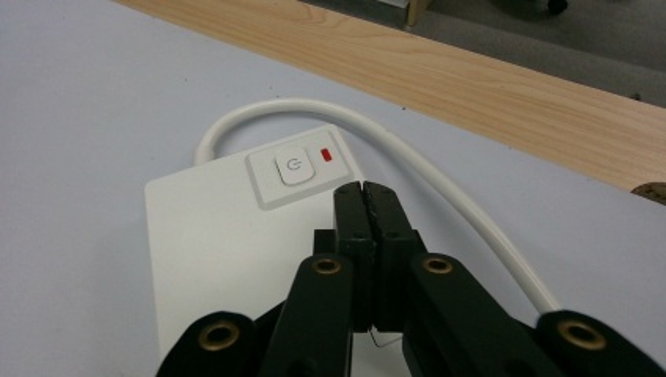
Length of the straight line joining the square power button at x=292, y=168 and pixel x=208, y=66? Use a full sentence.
The estimated distance from pixel x=208, y=66 to the square power button at x=292, y=168 is 5.0 inches.
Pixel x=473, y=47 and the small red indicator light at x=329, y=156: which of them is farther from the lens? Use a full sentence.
Looking at pixel x=473, y=47 and the small red indicator light at x=329, y=156, the one further back is pixel x=473, y=47.
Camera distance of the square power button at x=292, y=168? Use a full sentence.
Along the camera's viewing axis, the square power button at x=292, y=168 is 5.4 inches out.
